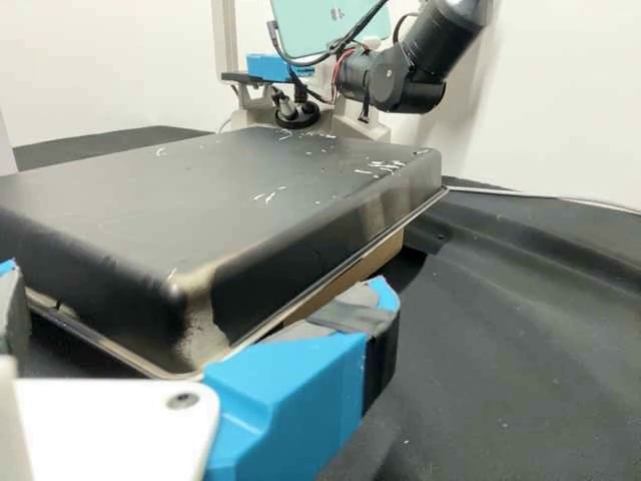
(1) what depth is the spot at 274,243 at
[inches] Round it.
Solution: 8 in
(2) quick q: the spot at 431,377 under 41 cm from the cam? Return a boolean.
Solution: true
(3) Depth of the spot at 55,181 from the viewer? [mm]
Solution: 289 mm
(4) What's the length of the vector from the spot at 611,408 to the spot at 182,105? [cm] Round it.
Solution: 105 cm
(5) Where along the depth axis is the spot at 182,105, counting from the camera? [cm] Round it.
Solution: 109 cm
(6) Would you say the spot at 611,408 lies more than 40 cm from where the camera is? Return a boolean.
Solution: false
